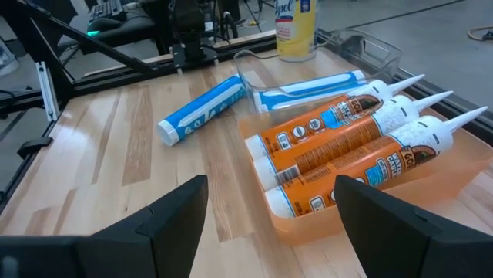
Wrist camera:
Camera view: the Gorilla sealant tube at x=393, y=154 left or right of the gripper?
right
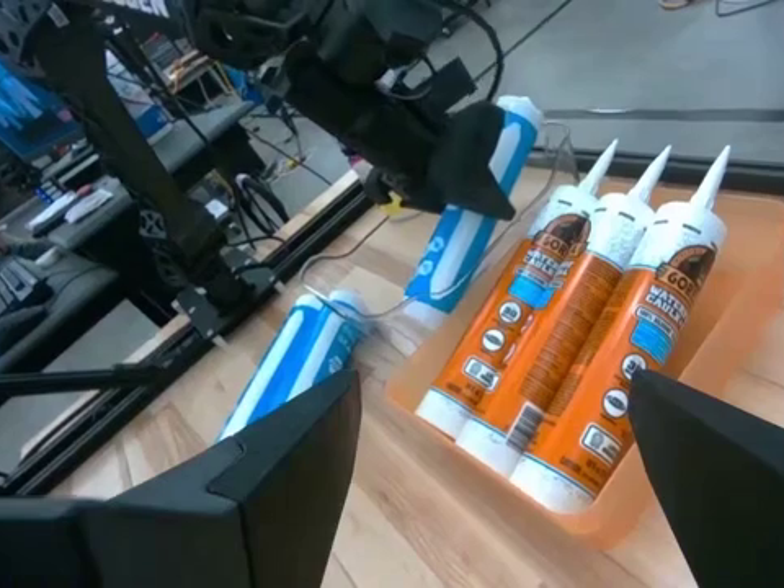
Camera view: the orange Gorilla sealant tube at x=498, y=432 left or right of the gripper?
right
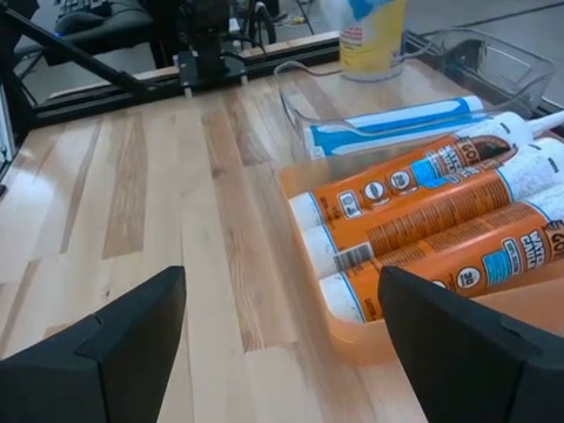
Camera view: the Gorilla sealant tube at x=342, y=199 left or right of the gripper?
right
